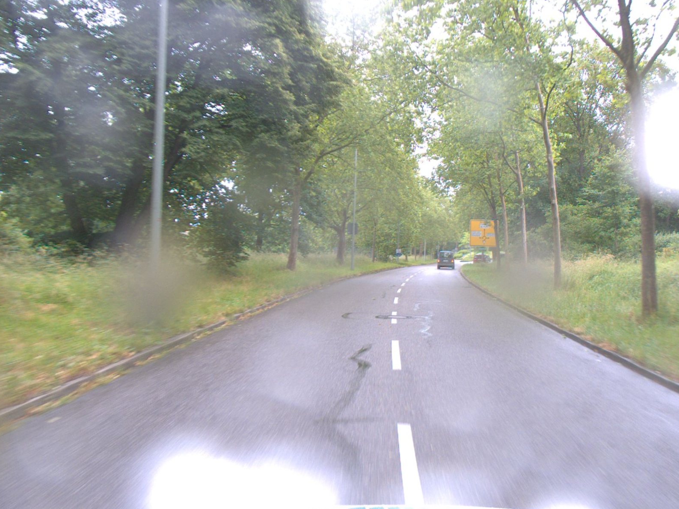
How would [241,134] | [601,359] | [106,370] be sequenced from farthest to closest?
[241,134], [601,359], [106,370]

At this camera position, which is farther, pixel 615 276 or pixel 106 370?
pixel 615 276

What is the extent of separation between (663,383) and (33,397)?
7453mm

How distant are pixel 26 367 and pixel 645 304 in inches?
468

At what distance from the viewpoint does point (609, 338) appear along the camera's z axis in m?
11.9

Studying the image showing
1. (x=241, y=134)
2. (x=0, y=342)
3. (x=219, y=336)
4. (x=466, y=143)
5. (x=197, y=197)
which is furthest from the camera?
(x=466, y=143)

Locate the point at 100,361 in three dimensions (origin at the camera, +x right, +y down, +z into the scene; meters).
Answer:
(-2.88, 1.22, 8.45)

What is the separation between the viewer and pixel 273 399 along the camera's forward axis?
6999 millimetres

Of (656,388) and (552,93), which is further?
(552,93)

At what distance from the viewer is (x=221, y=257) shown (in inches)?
1091

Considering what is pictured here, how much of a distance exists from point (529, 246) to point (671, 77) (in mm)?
22209

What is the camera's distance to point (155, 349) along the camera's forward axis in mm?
10149

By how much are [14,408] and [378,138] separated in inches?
1195

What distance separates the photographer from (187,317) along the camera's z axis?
42.1ft

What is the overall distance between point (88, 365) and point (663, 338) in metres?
8.52

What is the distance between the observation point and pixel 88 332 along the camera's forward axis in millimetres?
9424

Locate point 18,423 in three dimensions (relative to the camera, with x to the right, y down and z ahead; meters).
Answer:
(-2.82, 1.42, 6.21)

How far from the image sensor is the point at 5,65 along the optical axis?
820 inches

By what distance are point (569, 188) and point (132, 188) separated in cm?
3138

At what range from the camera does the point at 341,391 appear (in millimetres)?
7403

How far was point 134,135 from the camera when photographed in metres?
21.9

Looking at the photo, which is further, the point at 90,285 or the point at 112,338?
the point at 90,285

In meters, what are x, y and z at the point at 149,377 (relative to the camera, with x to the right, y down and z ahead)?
(-2.20, 1.36, 8.14)
